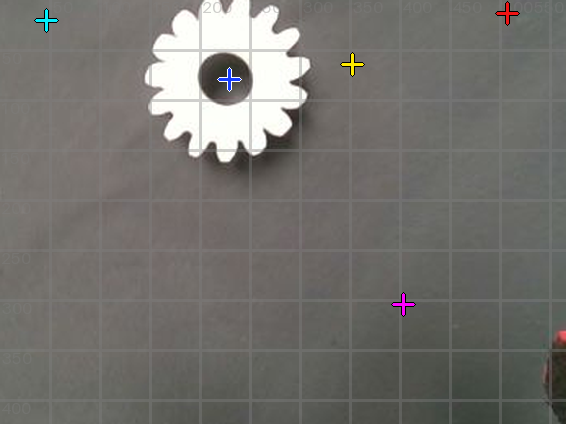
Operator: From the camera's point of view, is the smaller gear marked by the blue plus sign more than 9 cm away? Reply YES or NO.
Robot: YES
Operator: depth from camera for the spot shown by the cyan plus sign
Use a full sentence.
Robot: The depth of the spot shown by the cyan plus sign is 18.3 cm.
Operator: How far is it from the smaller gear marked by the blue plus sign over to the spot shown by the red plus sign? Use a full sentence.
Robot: Taking depth into account, the smaller gear marked by the blue plus sign and the spot shown by the red plus sign are 8.1 cm apart.
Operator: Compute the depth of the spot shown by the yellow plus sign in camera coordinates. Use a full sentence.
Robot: The distance between the camera and the spot shown by the yellow plus sign comes out to 18.3 cm.
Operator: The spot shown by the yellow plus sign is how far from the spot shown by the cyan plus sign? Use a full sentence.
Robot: The real-world distance between the spot shown by the cyan plus sign and the spot shown by the yellow plus sign is approximately 9.4 cm.
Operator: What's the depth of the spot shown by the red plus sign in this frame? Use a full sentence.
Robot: Seen from the camera, the spot shown by the red plus sign lies at a depth of 18.2 cm.
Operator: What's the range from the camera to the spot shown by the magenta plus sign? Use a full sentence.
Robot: The distance from the camera to the spot shown by the magenta plus sign is 18.7 cm.
